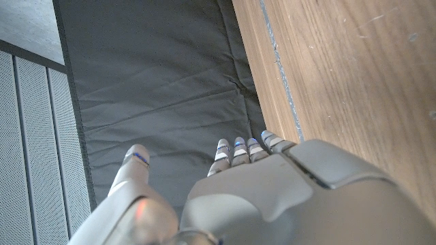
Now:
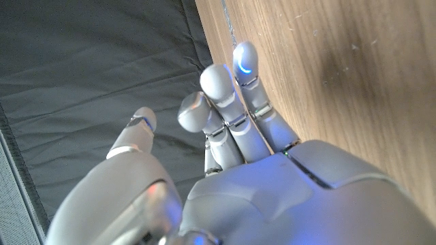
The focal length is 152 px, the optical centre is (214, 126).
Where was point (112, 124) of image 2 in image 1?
[155, 137]
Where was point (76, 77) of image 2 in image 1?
[132, 95]
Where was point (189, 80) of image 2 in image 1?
[227, 98]
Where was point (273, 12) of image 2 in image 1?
[333, 18]
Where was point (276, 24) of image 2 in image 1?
[336, 32]
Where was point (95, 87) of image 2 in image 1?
[145, 103]
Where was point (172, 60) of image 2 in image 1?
[212, 78]
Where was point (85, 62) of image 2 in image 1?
[139, 83]
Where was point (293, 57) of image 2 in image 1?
[365, 74]
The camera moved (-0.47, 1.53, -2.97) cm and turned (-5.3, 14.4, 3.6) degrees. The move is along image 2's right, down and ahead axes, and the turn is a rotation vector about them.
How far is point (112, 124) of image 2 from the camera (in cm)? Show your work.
Match in image 1: (155, 137)
Lens distortion: small
Without the rotation = (155, 137) rotated by (5.3, -14.4, -3.6) degrees = (106, 129)
Disparity in x = 106 - 112 = -6 px, too small to triangulate
Depth by eye ≈ 58.9 cm
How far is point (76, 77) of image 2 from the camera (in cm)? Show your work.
Match in image 1: (132, 95)
Lens distortion: small
Without the rotation = (132, 95) rotated by (5.3, -14.4, -3.6) degrees = (67, 80)
Disparity in x = 67 - 76 = -9 px, too small to triangulate
Depth by eye ≈ 56.5 cm
